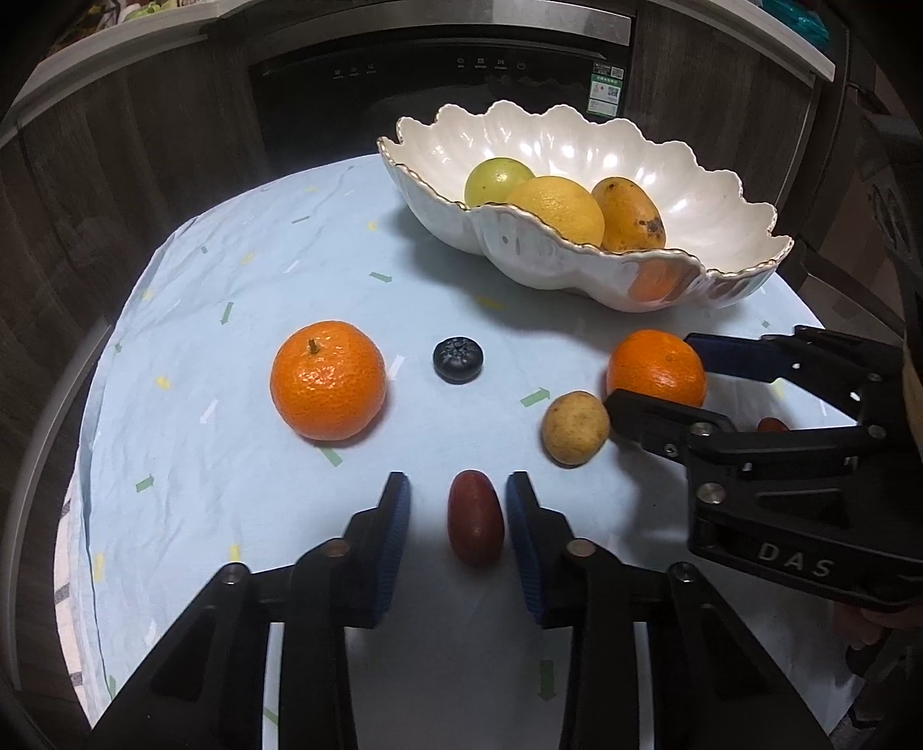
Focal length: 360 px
Moving straight from the camera at a steady speed, which of the small tan fruit at pixel column 575, row 426 or the green fruit at pixel column 491, row 180 would be reached sooner?
Answer:
The small tan fruit.
To touch the red oblong fruit at pixel column 476, row 517, would the camera have to travel farther than the green fruit at pixel column 491, row 180 is from it?
Answer:
No.
